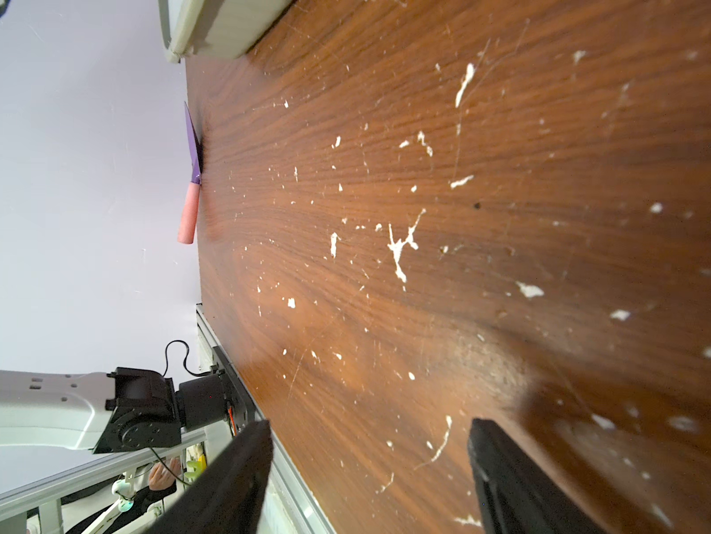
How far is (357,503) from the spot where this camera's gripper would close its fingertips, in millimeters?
129

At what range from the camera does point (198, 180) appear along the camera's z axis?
0.515 meters

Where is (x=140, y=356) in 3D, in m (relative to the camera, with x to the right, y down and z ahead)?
(-0.475, 0.184, 0.655)

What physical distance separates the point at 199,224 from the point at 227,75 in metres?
0.294

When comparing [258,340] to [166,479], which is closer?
[258,340]

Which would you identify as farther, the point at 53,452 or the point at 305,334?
the point at 53,452

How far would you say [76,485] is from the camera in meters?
0.614

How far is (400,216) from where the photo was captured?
0.450 feet

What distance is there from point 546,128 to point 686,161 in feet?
0.104

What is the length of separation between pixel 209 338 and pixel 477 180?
1.955ft

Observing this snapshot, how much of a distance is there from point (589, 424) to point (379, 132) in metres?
0.129

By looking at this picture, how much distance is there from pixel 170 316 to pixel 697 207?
787 mm

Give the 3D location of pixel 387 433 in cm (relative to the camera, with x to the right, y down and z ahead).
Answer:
(1.7, 8.2, 15.8)

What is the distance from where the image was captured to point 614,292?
78mm

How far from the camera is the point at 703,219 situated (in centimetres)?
6.5

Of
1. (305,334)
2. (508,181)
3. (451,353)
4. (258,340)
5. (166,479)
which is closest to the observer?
(508,181)

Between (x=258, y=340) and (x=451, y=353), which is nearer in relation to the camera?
(x=451, y=353)

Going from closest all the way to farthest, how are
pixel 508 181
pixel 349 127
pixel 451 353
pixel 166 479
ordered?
pixel 508 181 < pixel 451 353 < pixel 349 127 < pixel 166 479

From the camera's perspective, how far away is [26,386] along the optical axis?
0.319 meters

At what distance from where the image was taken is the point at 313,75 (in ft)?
0.613

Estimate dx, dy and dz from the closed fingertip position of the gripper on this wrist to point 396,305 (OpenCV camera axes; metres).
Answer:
(0.020, -0.034, 0.049)

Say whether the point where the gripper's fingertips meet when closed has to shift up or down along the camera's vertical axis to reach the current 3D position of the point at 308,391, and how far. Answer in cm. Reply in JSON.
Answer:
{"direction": "down", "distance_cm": 3.9}

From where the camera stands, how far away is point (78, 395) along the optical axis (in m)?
0.343

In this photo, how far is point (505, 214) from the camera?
0.325 ft

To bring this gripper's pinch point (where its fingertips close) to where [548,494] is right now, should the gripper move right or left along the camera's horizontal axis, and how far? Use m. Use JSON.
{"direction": "right", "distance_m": 0.040}

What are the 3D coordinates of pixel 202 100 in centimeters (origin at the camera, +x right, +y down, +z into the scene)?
(-22.9, -23.2, 44.5)

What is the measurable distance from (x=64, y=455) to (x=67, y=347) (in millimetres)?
218
